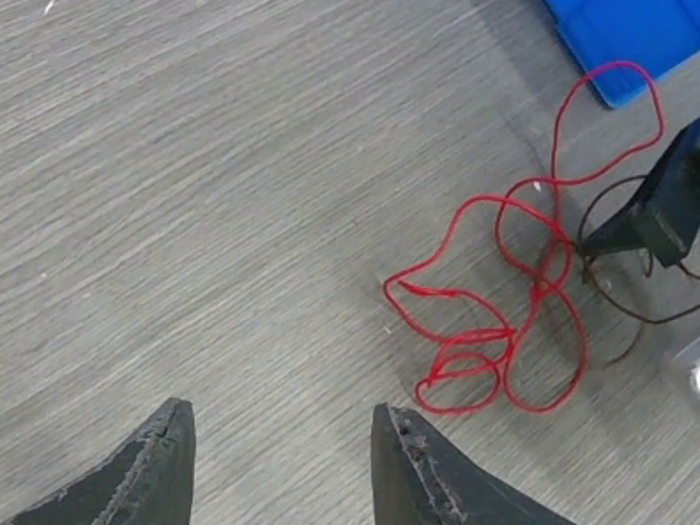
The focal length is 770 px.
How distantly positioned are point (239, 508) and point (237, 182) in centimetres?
13.8

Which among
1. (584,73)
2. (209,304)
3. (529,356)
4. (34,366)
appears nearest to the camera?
(34,366)

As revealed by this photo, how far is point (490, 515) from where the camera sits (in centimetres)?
8.7

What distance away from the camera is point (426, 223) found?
365mm

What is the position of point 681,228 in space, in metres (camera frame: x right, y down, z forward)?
(0.119, -0.012, 0.284)

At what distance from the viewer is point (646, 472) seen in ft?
1.24

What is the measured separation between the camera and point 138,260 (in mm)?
309

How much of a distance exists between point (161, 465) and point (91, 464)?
0.658 ft

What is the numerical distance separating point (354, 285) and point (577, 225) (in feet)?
0.42

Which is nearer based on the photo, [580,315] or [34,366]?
[34,366]

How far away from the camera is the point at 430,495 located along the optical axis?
0.307 feet

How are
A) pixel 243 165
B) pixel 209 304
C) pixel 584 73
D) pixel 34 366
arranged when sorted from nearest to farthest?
pixel 34 366 → pixel 209 304 → pixel 243 165 → pixel 584 73

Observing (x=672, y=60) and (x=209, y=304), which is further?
(x=672, y=60)

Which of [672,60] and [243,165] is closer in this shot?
[243,165]

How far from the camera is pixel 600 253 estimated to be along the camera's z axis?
370mm

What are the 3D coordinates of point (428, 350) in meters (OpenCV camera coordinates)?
(0.035, 0.041, 0.349)

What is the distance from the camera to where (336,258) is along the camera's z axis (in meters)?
0.34

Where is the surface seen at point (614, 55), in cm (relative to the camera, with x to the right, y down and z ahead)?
(13.1, -10.2, 39.7)

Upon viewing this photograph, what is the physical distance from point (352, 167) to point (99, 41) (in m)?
0.12

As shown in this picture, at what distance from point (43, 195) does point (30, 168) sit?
1.2 cm

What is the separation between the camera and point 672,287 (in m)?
0.41

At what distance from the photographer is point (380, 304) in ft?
1.13

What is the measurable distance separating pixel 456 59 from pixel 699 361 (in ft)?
0.71
